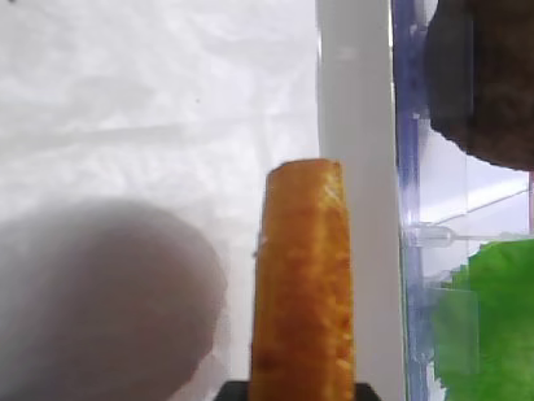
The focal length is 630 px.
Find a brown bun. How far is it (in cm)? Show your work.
Location: (301, 389)
Opposite edges: (249, 388), (353, 388)
Size in the image = 353 − 249 = 104 px
Physical size ≈ 1.6 cm
Depth = focal length × physical size ÷ size in the image = 630 × 1.6 ÷ 104 = 9.7 cm
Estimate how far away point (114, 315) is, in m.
0.17
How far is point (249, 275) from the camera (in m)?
0.21
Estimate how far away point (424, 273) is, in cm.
30.3
